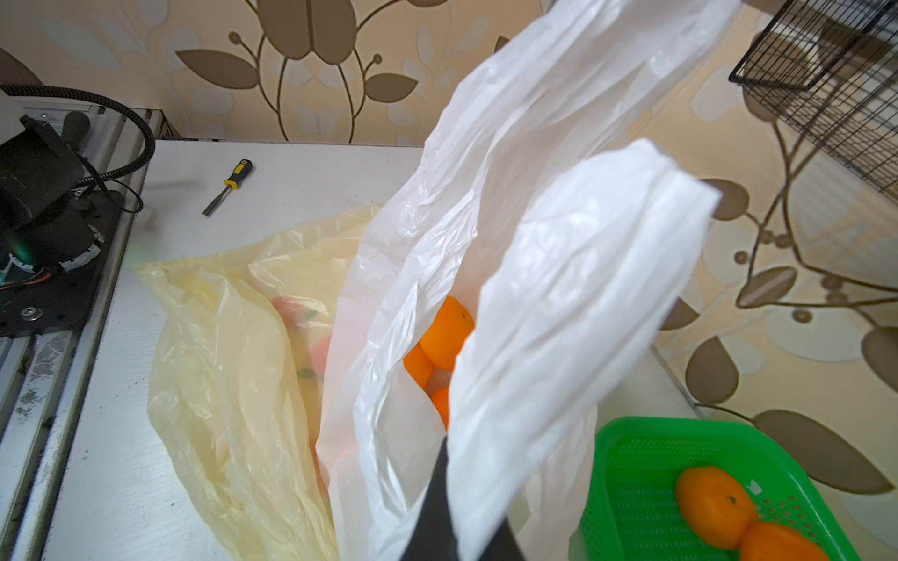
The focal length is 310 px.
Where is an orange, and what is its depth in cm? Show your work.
Position in the image: (715, 505)
Edge pixels: (694, 532), (732, 478)
Span in pixels = sqrt((732 - 694)^2 + (532 - 478)^2) = 66 px
True span ≈ 7.1 cm
Distance = focal length * true span / span in pixels = 310 * 7.1 / 66 = 33.3 cm
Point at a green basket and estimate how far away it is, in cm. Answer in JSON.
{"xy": [634, 527], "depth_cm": 35.4}
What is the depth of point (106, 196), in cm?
42.7
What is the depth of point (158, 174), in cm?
48.8
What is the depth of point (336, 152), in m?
0.64
